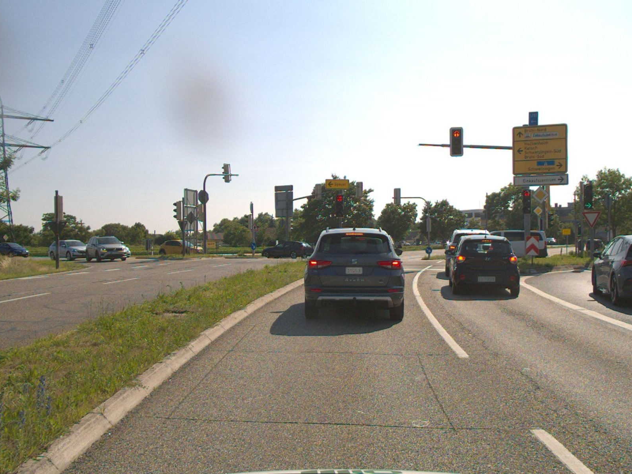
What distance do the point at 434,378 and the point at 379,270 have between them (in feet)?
13.5

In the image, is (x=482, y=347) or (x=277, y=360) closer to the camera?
(x=277, y=360)

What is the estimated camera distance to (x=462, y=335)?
9671 mm

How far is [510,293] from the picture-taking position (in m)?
16.5

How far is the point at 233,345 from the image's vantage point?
876 cm

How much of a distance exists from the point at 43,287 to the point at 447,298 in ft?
36.0

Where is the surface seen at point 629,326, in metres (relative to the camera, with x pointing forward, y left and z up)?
(10.84, -5.34, -1.44)

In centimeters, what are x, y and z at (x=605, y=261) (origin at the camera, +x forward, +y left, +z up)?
(1555, -706, -56)

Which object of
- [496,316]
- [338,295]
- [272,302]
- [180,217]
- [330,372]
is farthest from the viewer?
[180,217]

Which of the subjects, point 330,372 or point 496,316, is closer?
point 330,372

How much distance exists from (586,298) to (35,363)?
13074 millimetres

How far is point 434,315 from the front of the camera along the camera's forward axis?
473 inches

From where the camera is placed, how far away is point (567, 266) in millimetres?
26989

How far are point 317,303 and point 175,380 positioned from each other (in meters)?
4.65

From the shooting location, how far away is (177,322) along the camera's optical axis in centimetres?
899

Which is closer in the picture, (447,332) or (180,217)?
(447,332)

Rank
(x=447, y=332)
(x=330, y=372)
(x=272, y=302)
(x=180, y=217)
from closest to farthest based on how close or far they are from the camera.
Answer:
(x=330, y=372) → (x=447, y=332) → (x=272, y=302) → (x=180, y=217)

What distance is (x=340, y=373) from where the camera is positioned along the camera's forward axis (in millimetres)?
7094

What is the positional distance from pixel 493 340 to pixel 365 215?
65445 mm

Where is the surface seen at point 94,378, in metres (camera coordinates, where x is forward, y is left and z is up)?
(5.80, 2.01, -1.23)

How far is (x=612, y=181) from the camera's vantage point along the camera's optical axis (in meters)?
69.3

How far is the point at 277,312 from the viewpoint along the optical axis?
1237cm

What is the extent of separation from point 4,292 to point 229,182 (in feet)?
106
